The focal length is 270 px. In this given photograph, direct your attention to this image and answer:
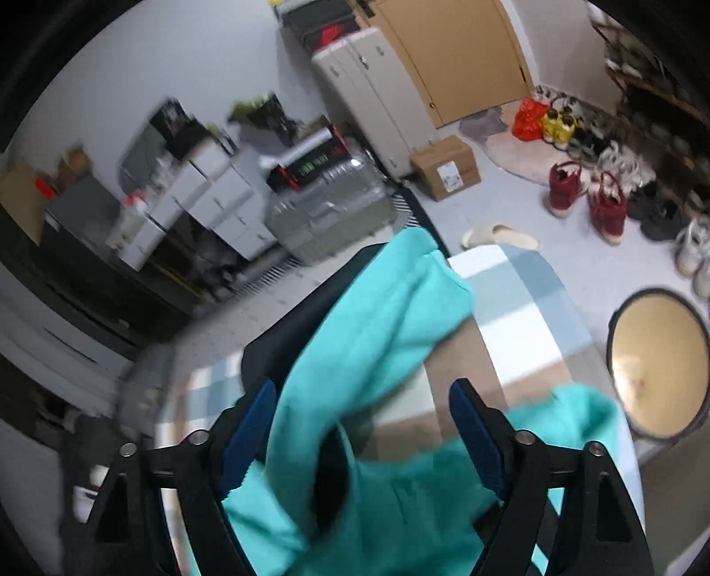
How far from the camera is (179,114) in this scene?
74.8 cm

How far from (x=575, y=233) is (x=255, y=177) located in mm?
1267

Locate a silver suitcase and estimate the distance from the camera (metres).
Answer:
(328, 212), 0.931 metres

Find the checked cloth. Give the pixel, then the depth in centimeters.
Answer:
[510,310], 23.4 centimeters

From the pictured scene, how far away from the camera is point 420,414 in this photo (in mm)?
228

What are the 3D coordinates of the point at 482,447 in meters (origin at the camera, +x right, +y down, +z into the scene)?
(0.039, 0.046, 0.075)

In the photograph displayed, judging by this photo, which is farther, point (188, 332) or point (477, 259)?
point (188, 332)

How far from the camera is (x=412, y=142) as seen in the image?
926 mm

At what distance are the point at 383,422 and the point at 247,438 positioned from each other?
0.597ft

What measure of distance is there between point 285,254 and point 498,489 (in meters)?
1.375

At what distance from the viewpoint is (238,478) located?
67 mm

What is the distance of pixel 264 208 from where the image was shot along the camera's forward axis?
113.2 cm

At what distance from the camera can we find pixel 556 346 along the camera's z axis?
195 mm

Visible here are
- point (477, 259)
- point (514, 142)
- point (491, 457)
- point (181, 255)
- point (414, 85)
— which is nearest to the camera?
point (491, 457)

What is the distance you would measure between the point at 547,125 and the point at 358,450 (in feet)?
4.354

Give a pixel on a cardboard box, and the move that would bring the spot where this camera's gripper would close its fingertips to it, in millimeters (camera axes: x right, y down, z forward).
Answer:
(444, 165), offset (284, -536, 720)

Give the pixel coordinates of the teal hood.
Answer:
[368,332]

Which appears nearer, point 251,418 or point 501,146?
point 251,418

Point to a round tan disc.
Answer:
(656, 359)

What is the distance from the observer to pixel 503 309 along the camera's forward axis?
0.237m

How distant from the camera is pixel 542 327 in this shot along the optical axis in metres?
0.210

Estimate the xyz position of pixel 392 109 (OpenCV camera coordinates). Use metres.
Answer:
(0.107, -0.725, 0.812)
